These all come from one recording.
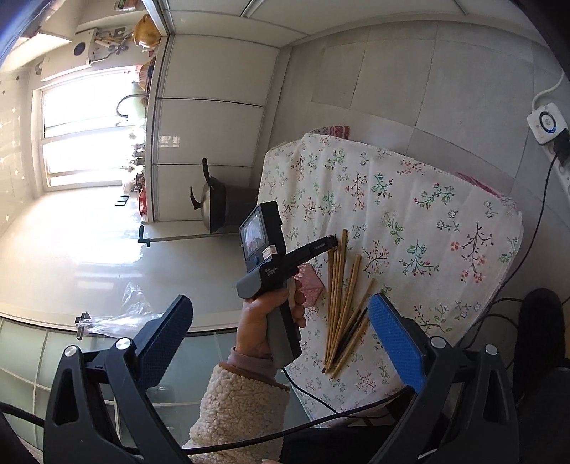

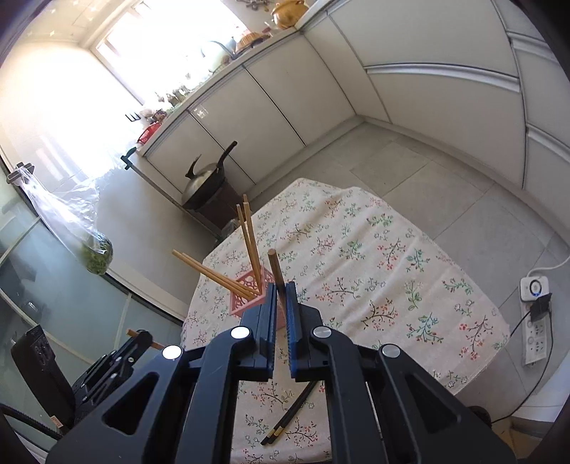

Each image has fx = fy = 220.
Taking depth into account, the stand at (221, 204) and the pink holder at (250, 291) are 83.8 centimeters apart.
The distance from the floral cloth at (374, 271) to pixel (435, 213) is 45.4 centimeters.
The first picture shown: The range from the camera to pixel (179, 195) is 129.3 centimeters.
